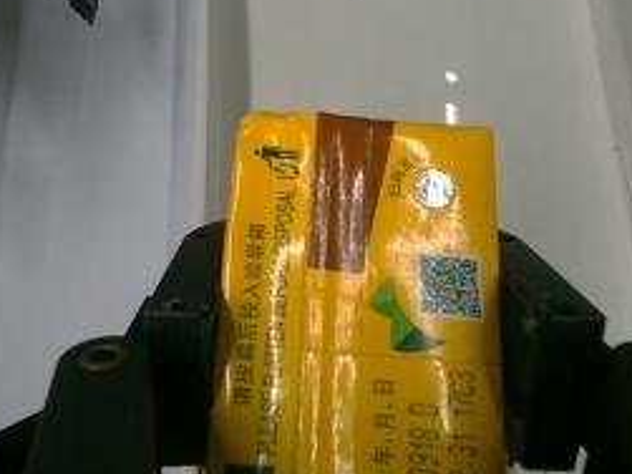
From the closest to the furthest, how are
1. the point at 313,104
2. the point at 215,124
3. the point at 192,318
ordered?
1. the point at 192,318
2. the point at 215,124
3. the point at 313,104

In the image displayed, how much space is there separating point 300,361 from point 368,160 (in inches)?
1.28

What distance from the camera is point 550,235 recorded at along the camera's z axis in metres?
0.248

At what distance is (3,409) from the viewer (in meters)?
0.214

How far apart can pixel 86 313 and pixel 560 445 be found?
0.650 feet

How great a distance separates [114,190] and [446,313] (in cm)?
19.7

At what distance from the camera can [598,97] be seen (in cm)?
26.9

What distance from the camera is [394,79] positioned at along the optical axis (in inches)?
10.45

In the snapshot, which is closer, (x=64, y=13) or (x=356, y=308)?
(x=356, y=308)

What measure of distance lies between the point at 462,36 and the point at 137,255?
0.623 ft

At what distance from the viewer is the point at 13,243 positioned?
232 mm

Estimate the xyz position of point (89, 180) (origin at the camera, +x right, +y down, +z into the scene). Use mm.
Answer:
(-103, -26, 243)

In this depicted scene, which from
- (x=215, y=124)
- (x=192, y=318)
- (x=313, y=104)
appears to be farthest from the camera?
(x=313, y=104)

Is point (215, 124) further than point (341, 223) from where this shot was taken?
Yes

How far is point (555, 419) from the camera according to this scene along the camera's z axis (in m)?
0.076

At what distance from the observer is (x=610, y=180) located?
25.6 cm

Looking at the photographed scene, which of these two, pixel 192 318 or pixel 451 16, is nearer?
pixel 192 318

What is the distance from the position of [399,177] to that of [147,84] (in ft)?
0.675

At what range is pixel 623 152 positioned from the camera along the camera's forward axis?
10.24 inches

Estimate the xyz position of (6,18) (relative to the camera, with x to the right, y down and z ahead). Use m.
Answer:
(-0.154, -0.108, 0.262)

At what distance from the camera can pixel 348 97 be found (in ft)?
0.857

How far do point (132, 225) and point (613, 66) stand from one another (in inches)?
9.55

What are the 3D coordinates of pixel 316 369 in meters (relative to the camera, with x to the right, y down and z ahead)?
(0.000, 0.019, 0.079)
